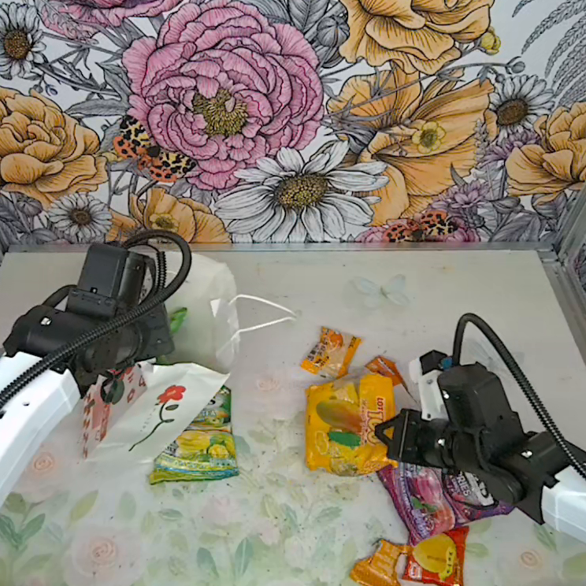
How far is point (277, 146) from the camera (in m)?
1.085
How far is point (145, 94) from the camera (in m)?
1.005
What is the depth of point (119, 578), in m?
0.827
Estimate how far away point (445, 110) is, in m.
1.035
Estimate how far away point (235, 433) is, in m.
0.961
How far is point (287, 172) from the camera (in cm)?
112.6
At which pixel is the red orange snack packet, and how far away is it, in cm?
(440, 558), 83.0 cm
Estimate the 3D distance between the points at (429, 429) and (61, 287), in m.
0.464
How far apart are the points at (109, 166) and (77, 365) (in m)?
0.679
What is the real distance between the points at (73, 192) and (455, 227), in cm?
77.6
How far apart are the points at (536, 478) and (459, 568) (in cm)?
31.4
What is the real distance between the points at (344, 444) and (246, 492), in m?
0.171
